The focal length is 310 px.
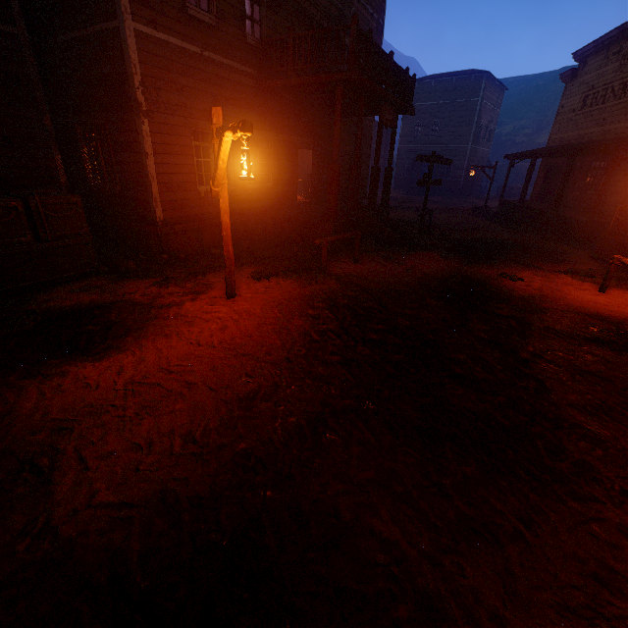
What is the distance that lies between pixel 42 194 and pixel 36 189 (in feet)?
2.40

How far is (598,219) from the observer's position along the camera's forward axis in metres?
13.3

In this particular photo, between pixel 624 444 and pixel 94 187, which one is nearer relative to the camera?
pixel 624 444

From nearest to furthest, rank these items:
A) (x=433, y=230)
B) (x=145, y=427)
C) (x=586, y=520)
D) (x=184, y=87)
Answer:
(x=586, y=520), (x=145, y=427), (x=184, y=87), (x=433, y=230)

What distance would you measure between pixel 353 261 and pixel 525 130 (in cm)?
6274

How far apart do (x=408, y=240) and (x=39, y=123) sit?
11313 mm

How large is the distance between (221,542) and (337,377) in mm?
2332

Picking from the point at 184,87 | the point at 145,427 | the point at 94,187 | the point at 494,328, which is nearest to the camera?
the point at 145,427

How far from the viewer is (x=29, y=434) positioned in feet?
10.5

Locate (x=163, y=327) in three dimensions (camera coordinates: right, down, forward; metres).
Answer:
(-2.57, 0.23, 5.35)

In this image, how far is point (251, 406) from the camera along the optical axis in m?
3.71

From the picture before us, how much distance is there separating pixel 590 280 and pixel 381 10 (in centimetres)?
1562

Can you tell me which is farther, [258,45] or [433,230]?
[433,230]

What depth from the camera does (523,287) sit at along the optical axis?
317 inches

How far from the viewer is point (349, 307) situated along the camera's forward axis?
6.43 m

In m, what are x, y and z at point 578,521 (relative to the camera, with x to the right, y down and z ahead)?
(2.20, 1.73, 2.62)

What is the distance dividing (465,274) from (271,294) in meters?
5.62

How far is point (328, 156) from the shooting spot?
14.1 meters

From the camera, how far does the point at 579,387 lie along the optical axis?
4.30m

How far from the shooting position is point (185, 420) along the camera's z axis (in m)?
3.45

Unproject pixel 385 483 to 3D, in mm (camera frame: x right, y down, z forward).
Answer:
(649, 1543, 2863)

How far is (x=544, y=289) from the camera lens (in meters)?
7.89

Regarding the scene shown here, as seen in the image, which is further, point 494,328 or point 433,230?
point 433,230
